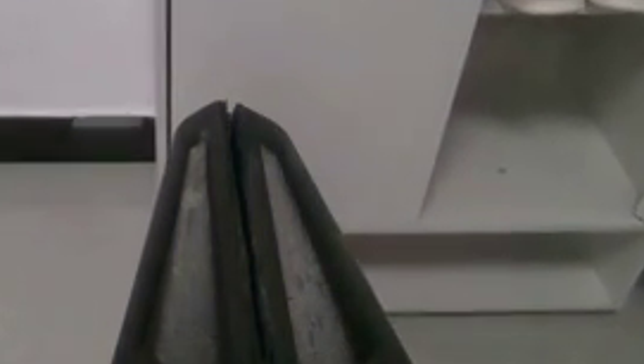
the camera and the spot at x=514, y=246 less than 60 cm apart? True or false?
false
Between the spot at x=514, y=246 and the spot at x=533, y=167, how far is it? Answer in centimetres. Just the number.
11.5
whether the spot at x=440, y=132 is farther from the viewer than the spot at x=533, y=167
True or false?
false
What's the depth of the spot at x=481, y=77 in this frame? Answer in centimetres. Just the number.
102.9
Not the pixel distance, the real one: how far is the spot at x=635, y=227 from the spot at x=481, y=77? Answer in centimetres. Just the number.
26.6
